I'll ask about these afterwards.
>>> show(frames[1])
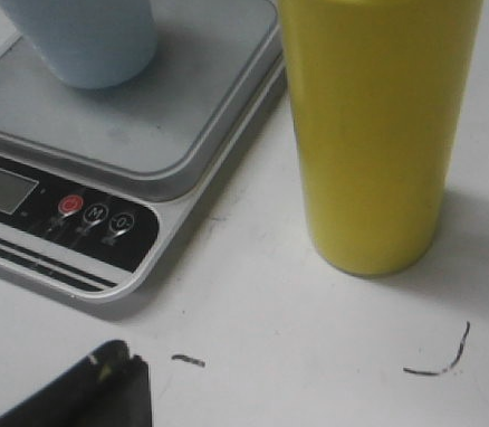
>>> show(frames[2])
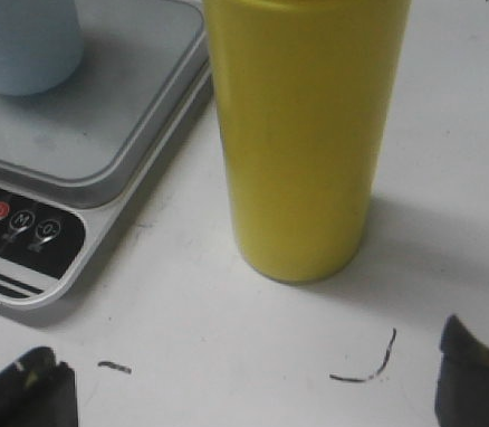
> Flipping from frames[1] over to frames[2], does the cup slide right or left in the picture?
Left.
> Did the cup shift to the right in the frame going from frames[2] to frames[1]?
Yes.
